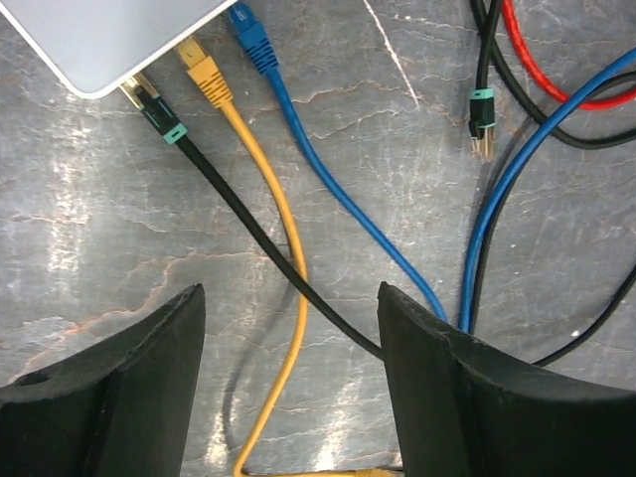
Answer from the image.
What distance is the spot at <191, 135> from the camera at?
22.2 cm
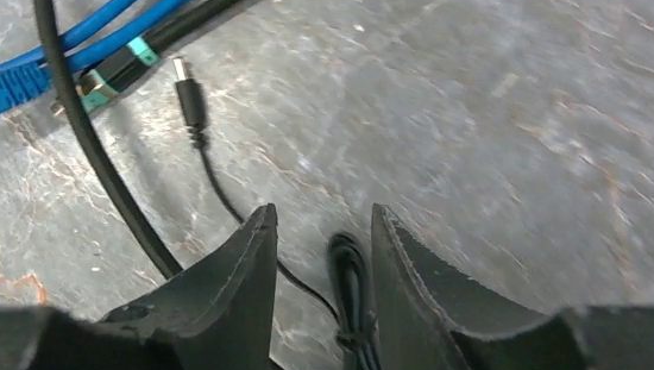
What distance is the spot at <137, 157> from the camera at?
20.0 cm
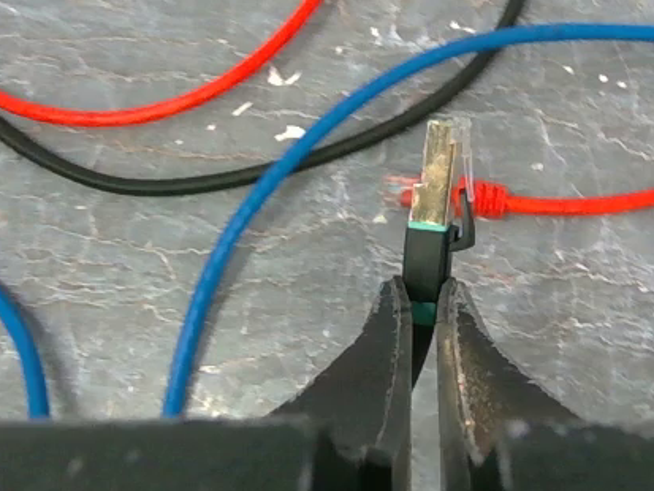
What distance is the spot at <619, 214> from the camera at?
23.0 cm
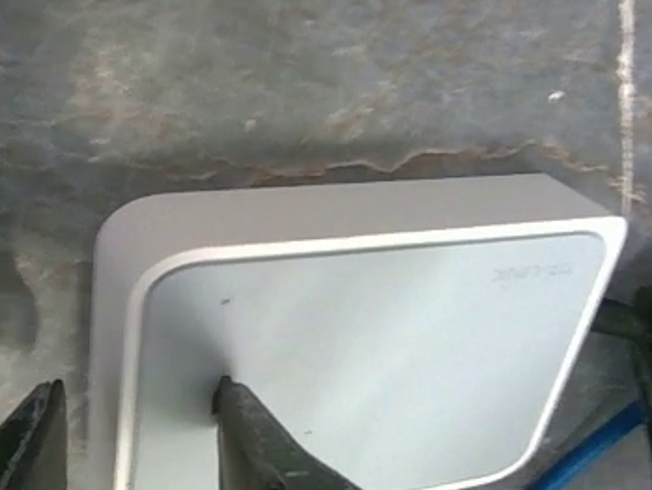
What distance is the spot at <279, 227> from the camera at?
14.4 cm
